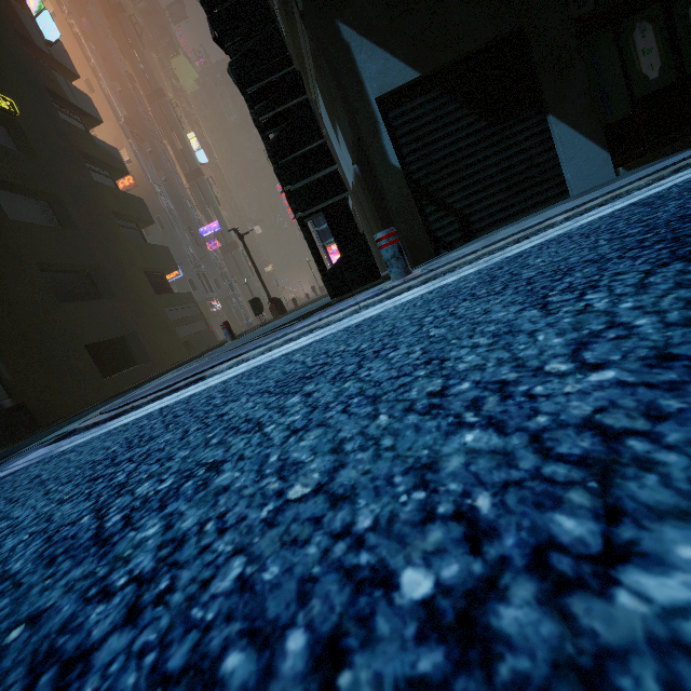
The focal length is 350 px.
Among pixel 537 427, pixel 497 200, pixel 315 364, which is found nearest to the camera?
pixel 537 427

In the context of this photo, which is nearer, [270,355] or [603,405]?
[603,405]

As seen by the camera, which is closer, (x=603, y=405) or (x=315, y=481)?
(x=603, y=405)

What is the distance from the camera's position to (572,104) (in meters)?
5.11

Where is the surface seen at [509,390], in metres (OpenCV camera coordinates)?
(0.29, 0.08, 0.62)

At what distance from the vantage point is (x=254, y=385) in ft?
5.77

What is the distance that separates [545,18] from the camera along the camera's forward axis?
4.91 meters

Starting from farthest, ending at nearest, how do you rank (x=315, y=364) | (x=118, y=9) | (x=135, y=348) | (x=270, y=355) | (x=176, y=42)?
(x=176, y=42)
(x=118, y=9)
(x=135, y=348)
(x=270, y=355)
(x=315, y=364)

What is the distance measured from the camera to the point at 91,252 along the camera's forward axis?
47.3 feet

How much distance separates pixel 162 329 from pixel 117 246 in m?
4.32

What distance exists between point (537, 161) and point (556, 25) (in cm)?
176

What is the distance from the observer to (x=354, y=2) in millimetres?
4910

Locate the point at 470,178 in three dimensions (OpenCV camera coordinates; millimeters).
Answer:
(1957, -2618, 5422)

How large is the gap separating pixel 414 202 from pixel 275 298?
34.0 feet

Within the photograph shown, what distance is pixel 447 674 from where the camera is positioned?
259mm

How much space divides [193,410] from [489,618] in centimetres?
180

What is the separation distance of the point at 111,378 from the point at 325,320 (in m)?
12.6

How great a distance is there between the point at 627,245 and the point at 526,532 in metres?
1.34

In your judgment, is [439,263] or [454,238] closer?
[439,263]

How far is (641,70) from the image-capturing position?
5.35 metres

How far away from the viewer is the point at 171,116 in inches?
1545

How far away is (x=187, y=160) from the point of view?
132ft

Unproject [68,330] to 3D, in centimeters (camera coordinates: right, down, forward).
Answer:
(-942, -50, 1175)
